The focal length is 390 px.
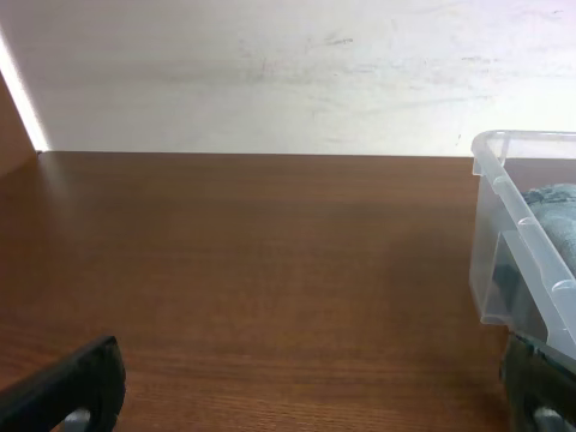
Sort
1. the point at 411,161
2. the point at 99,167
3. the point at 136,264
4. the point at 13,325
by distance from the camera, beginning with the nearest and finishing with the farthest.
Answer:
the point at 13,325
the point at 136,264
the point at 411,161
the point at 99,167

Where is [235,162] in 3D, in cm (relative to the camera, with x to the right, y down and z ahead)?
(-8.2, -8.5, 63.2)

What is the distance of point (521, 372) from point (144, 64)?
65.6 cm

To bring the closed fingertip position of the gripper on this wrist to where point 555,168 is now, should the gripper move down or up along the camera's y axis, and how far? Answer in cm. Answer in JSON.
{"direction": "up", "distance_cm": 7.4}

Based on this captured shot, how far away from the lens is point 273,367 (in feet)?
0.971

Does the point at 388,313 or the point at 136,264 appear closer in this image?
the point at 388,313

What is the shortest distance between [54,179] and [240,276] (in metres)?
0.404

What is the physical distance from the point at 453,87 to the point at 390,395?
45.3 cm

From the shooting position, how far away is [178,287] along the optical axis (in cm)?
38.4

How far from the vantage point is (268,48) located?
57.0cm

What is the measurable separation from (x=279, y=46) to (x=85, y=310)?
423mm

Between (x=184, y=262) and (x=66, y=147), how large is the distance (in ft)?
1.474

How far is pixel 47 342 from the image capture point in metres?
0.337

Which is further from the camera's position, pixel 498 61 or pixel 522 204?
pixel 498 61

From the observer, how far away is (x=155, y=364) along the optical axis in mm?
308

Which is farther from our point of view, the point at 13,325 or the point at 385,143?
the point at 385,143

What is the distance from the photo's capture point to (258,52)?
575 millimetres

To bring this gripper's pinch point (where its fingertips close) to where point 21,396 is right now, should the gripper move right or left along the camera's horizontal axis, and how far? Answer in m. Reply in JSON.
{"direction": "left", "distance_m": 0.051}

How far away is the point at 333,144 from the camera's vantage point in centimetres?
62.7

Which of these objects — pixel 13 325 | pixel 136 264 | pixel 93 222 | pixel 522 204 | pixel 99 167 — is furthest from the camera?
pixel 99 167

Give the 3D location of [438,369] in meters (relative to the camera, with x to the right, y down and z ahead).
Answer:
(0.112, 0.114, 0.281)

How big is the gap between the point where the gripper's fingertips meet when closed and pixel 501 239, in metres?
0.216

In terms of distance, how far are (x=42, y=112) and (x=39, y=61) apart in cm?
8.6

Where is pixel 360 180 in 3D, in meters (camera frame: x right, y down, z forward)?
(0.104, -0.050, 0.549)

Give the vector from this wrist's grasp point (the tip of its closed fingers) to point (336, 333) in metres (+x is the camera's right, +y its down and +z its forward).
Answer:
(0.034, 0.062, 0.224)

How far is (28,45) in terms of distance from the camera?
0.634m

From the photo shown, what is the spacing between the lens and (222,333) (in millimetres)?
330
